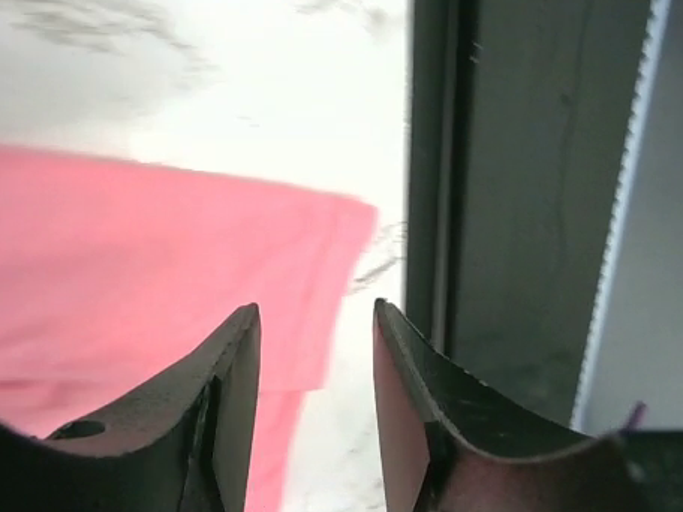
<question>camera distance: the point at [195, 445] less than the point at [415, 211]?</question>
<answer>Yes</answer>
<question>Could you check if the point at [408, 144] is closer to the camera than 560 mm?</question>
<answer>Yes</answer>
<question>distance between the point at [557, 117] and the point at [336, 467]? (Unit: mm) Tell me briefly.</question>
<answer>roughly 242 mm</answer>
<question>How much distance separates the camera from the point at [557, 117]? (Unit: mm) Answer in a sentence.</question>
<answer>I'd say 321 mm.</answer>
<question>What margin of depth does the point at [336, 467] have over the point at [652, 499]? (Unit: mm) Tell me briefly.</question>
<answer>330 mm, approximately.</answer>
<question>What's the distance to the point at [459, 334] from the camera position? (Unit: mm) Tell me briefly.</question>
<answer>Maybe 360 mm.</answer>
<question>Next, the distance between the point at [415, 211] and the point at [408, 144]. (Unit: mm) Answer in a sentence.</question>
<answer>They're about 38 mm apart.</answer>
